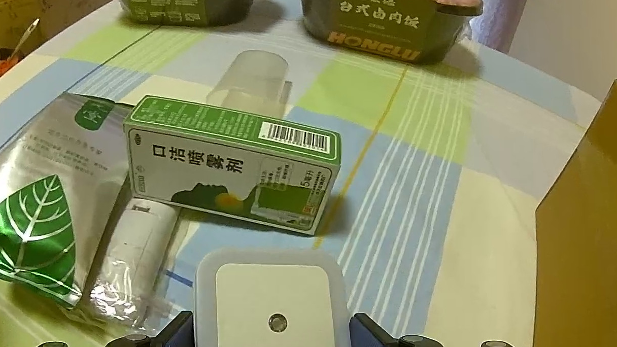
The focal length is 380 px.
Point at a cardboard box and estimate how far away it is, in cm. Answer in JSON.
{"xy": [245, 166], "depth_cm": 19.2}
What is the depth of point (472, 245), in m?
0.223
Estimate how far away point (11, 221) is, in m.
0.164
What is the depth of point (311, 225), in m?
0.217
